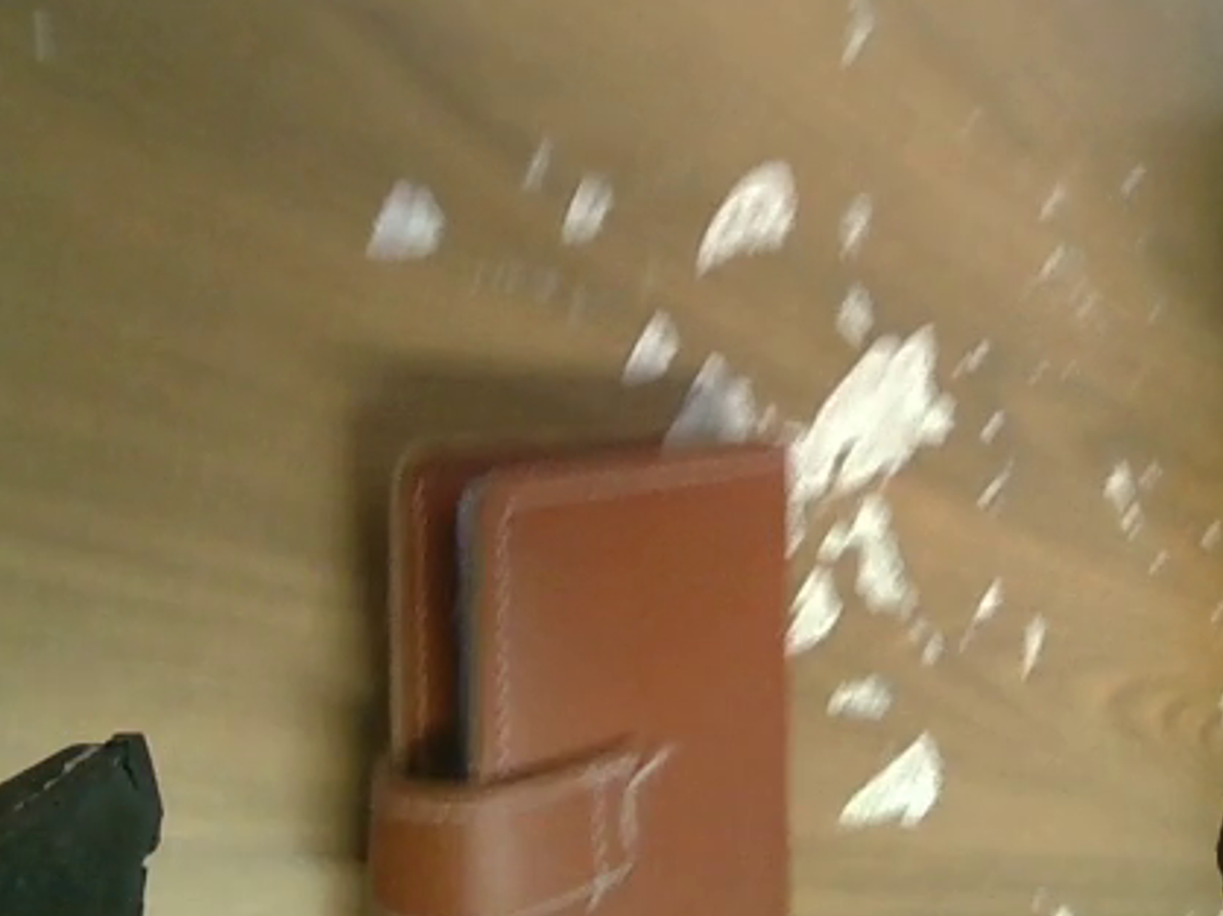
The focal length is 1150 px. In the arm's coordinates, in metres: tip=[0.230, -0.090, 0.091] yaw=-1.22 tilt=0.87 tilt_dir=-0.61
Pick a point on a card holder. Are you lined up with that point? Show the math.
Card holder: at (577, 853)
Where the gripper would land if it went straight down: (259, 656)
Gap right in the image ≈ 0.036 m
Gap up in the image ≈ -0.030 m
Image right, in the arm's axes = (cos(yaw), sin(yaw)) = (cos(-1.22), sin(-1.22)) = (0.344, -0.939)
Image up, in the arm's axes = (-sin(yaw), cos(yaw)) = (0.939, 0.344)
Move = gap right × image right + gap up × image up = 0.036 × (0.344, -0.939) + (-0.030) × (0.939, 0.344) = (-0.016, -0.044) m
Target = tip + move = (0.230, -0.090) + (-0.016, -0.044) = (0.214, -0.134) m
Length of the move = √((-0.016)² + (-0.044)²) = 0.047 m
Lined up (within 0.02 m)? 0.047 ≥ 0.02, so no
